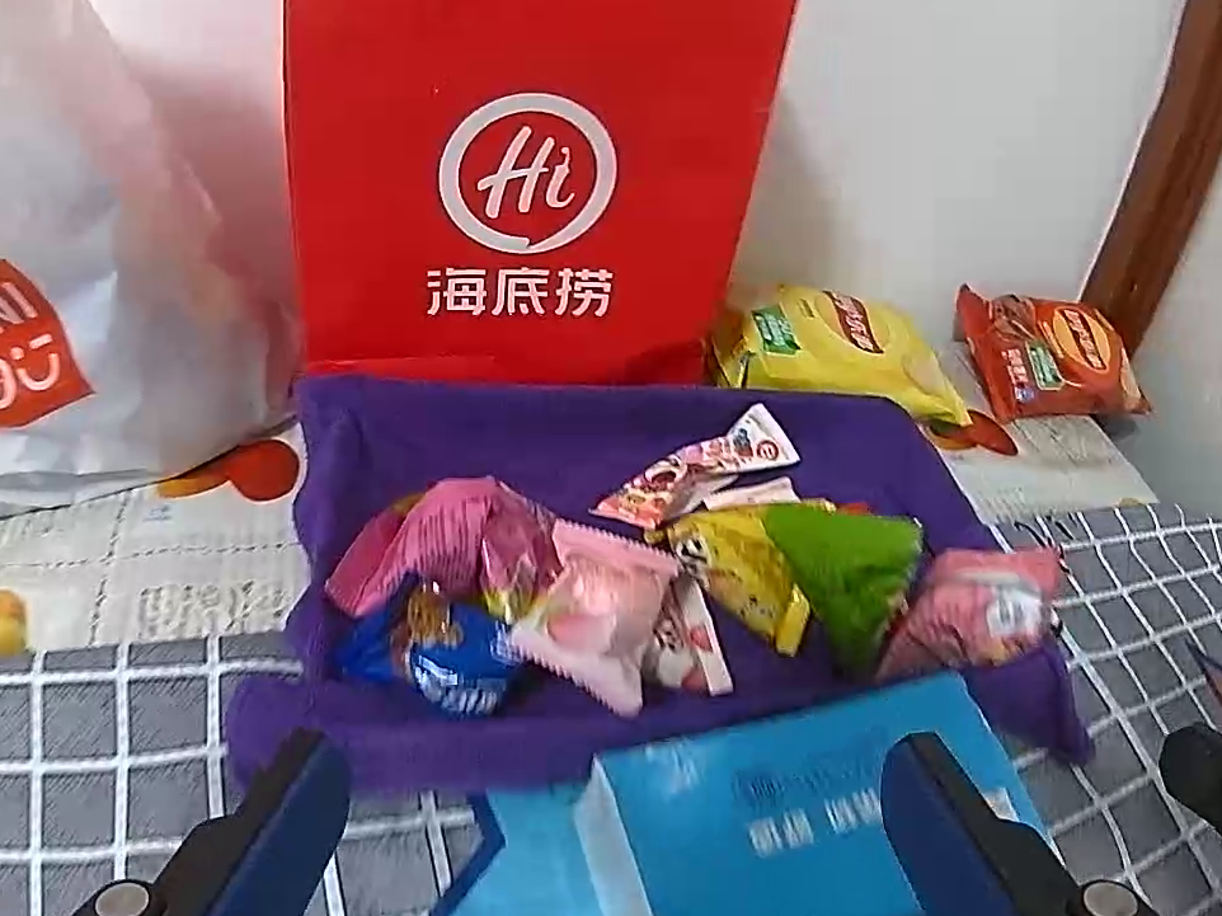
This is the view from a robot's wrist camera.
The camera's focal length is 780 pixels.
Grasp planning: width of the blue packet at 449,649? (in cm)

Approximately 4cm.

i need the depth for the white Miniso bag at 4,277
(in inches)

Roughly 10in.

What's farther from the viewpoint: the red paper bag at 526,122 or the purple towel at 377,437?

The purple towel is the more distant one.

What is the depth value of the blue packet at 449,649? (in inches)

About 11in.

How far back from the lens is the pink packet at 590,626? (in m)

Roughly 0.29m from the viewpoint.

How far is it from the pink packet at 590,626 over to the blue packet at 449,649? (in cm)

About 5cm.

